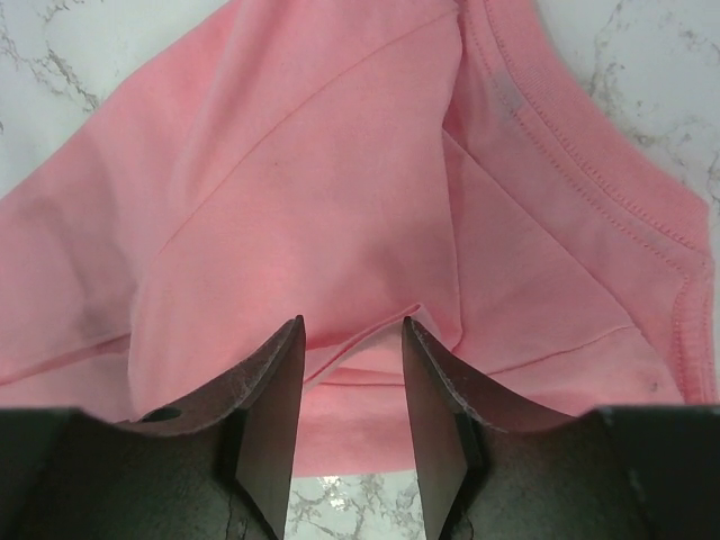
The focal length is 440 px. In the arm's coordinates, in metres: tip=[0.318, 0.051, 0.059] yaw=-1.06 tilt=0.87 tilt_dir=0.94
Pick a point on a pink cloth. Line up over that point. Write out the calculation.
Pink cloth: at (356, 165)
Going straight down, the gripper lands at: (395, 311)
Error right in the image ≈ -0.018 m
Error up in the image ≈ 0.062 m
Image right, in the arm's axes = (cos(yaw), sin(yaw)) = (cos(-1.06), sin(-1.06)) = (0.489, -0.872)
Image up, in the arm's axes = (-sin(yaw), cos(yaw)) = (0.872, 0.489)
Move = error right * image right + error up * image up = -0.018 * (0.489, -0.872) + 0.062 * (0.872, 0.489) = (0.045, 0.046) m
Target = tip + move = (0.318, 0.051) + (0.045, 0.046) = (0.363, 0.097) m
Distance to move = sqrt(0.045^2 + 0.046^2) = 0.064 m
Lined up already (within 0.02 m)? 0.064 >= 0.02, so no
